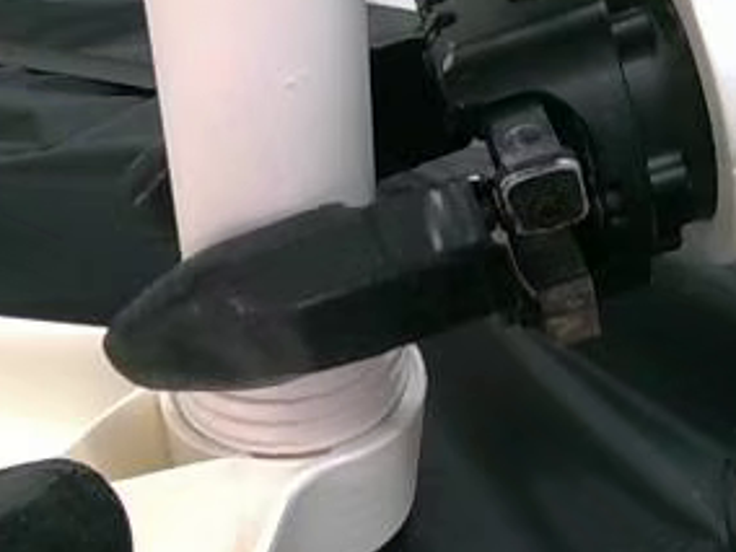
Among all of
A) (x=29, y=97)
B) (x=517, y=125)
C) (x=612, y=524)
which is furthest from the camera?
(x=29, y=97)

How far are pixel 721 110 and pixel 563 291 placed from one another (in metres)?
0.038

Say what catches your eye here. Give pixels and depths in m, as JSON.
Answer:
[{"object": "leg", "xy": [244, 1], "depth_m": 0.182}]

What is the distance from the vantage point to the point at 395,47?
21.5 centimetres

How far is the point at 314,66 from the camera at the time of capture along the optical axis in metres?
0.188

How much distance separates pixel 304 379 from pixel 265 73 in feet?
0.186

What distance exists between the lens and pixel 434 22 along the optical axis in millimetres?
200

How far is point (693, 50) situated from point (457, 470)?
11.9 cm

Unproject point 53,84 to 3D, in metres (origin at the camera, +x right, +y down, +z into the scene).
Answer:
(-0.132, -0.081, 0.452)

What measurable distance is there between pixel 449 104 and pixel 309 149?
27mm

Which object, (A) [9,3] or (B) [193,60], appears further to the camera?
(A) [9,3]

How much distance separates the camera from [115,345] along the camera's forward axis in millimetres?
205

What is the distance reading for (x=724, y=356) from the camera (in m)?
0.296

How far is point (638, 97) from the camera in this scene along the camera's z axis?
0.586ft

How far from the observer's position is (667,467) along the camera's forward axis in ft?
0.842

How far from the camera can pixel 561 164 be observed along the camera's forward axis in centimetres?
16.8

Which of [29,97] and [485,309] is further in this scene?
[29,97]

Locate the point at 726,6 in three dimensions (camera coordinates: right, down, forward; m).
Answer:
(0.056, -0.042, 0.169)
